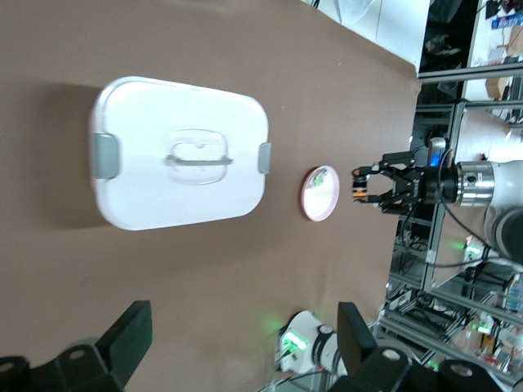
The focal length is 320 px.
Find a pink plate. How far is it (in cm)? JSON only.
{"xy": [319, 193], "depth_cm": 104.9}
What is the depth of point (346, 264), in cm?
126.3
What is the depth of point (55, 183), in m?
0.549
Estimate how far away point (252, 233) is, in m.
0.885
